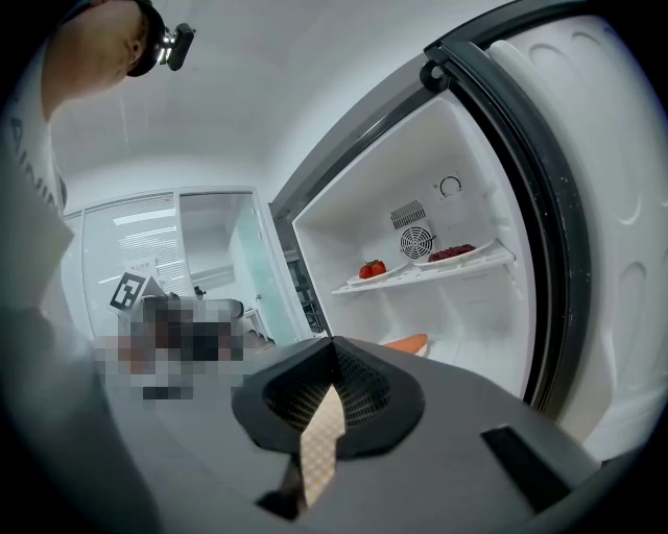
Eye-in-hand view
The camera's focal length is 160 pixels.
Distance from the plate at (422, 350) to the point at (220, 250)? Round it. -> approx. 130 inches
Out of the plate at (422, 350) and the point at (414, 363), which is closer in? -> the point at (414, 363)
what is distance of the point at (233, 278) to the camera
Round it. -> approx. 113 inches
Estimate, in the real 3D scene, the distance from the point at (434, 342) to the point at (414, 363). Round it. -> approx. 13 inches
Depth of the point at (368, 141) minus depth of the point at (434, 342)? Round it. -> approx. -6 inches
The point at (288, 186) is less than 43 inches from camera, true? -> no
